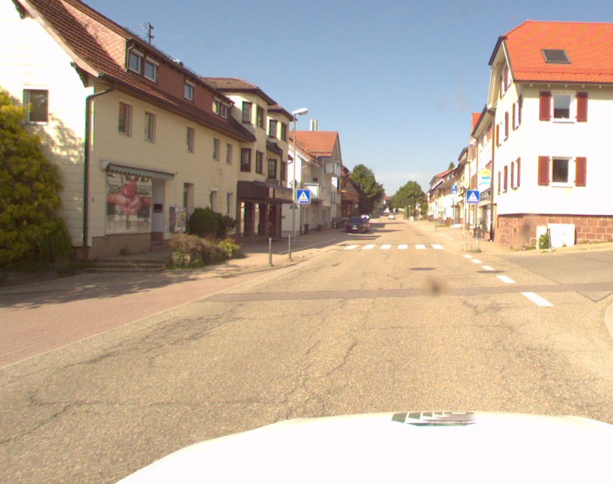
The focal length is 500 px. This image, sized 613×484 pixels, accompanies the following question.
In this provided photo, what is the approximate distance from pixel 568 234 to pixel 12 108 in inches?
805

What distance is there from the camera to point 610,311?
6928 mm

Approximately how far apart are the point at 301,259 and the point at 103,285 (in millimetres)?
7079

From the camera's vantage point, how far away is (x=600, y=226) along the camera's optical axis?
20.0 meters

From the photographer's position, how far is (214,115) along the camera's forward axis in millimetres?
28300

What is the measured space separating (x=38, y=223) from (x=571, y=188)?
1974 cm

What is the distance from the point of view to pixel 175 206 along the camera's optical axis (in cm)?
2285

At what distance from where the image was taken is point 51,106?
21.5m

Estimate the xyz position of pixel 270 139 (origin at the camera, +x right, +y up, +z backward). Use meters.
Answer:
(-2.11, 6.99, -35.96)

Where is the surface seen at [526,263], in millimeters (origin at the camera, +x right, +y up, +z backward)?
(7103, -714, -15155)

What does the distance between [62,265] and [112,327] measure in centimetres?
1028

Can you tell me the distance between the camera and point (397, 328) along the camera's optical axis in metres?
6.92

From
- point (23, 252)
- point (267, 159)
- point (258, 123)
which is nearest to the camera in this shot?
point (23, 252)

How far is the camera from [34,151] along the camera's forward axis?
711 inches

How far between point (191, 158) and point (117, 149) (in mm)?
5596

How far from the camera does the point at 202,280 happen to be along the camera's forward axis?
15237 mm

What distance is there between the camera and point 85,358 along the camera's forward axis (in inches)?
254

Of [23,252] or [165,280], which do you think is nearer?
[165,280]

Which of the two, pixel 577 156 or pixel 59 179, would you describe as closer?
pixel 59 179

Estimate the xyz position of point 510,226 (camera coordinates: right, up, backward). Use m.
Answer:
(10.58, 0.77, -24.41)

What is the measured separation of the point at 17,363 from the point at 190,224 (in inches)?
738

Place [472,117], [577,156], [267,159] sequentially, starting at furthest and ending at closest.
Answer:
[472,117] > [267,159] > [577,156]
